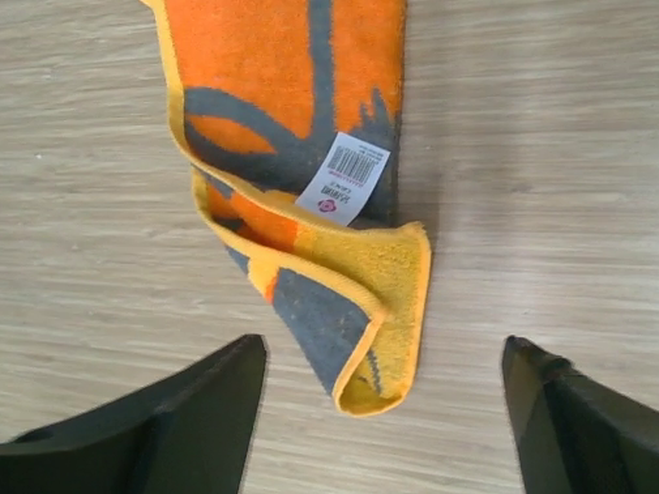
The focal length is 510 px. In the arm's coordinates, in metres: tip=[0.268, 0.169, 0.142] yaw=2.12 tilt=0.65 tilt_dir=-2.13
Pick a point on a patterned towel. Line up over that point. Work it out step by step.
Patterned towel: at (279, 62)
Where the gripper would land: (464, 252)
Offset right in the image ~ -0.095 m
Offset up in the image ~ 0.093 m
Image right, in the arm's axes = (cos(yaw), sin(yaw)) = (cos(2.12), sin(2.12)) = (-0.522, 0.853)
Image up, in the arm's axes = (-sin(yaw), cos(yaw)) = (-0.853, -0.522)
Move = offset right * image right + offset up * image up = -0.095 * (-0.522, 0.853) + 0.093 * (-0.853, -0.522) = (-0.030, -0.130) m
Goal = tip + move = (0.268, 0.169) + (-0.030, -0.130) = (0.238, 0.039) m
Length of the move = sqrt((-0.030)**2 + (-0.130)**2) = 0.133 m
Lined up before the move (within 0.02 m)? 0.133 >= 0.02, so no
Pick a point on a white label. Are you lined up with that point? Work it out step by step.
White label: at (343, 183)
Where the gripper would land: (464, 252)
Offset right in the image ~ -0.061 m
Offset up in the image ~ 0.035 m
Image right, in the arm's axes = (cos(yaw), sin(yaw)) = (cos(2.12), sin(2.12)) = (-0.522, 0.853)
Image up, in the arm's axes = (-sin(yaw), cos(yaw)) = (-0.853, -0.522)
Move = offset right * image right + offset up * image up = -0.061 * (-0.522, 0.853) + 0.035 * (-0.853, -0.522) = (0.002, -0.070) m
Goal = tip + move = (0.268, 0.169) + (0.002, -0.070) = (0.270, 0.099) m
Length of the move = sqrt(0.002**2 + (-0.070)**2) = 0.070 m
Lined up (within 0.02 m)? 0.070 >= 0.02, so no
